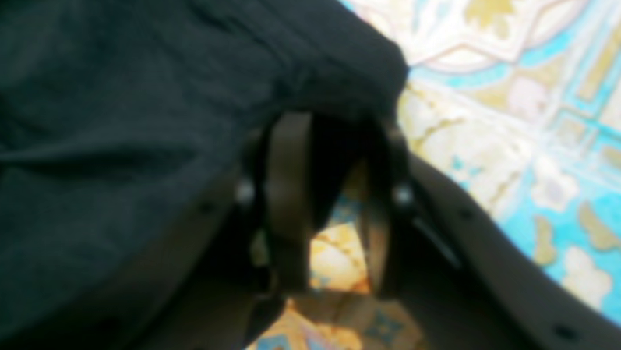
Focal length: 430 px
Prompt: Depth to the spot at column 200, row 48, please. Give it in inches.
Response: 5.7 inches

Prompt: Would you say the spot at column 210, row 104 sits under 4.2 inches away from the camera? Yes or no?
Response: no

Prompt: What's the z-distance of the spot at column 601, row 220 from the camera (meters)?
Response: 0.113 meters

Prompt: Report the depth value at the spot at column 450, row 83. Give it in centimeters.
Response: 12.5 centimeters

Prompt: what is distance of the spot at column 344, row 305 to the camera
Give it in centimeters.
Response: 14.3 centimeters

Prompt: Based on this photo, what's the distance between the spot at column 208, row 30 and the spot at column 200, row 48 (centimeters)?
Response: 0.7 centimeters

